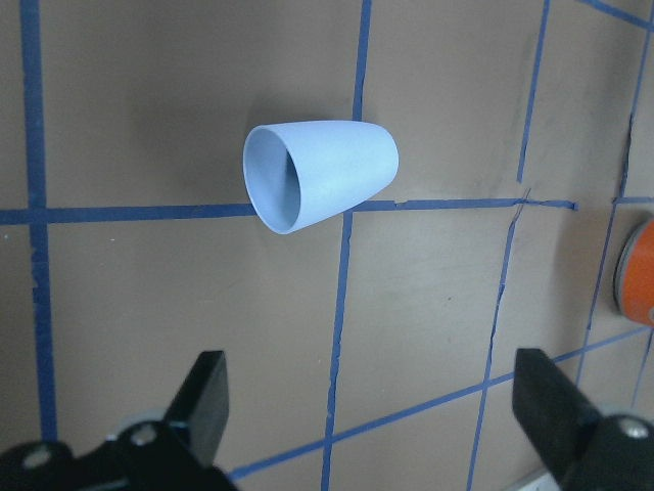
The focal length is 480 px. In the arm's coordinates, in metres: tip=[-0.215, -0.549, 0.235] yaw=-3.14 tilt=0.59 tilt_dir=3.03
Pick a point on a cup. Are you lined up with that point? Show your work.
Cup: at (310, 171)
Spot straight below the gripper: (177, 227)
Error right in the picture ≈ 0.070 m
Error up in the picture ≈ 0.042 m
Picture right, in the arm's axes = (cos(yaw), sin(yaw)) = (cos(-3.14), sin(-3.14)) = (-1.000, -0.002)
Picture up, in the arm's axes = (-sin(yaw), cos(yaw)) = (0.002, -1.000)
Move = error right × picture right + error up × picture up = 0.070 × (-1.000, -0.002) + 0.042 × (0.002, -1.000) = (-0.070, -0.042) m
New position = tip + move = (-0.215, -0.549) + (-0.070, -0.042) = (-0.285, -0.591) m
Length of the move = √((-0.070)² + (-0.042)²) = 0.082 m
Lined up (within 0.02 m)? 0.082 ≥ 0.02, so no
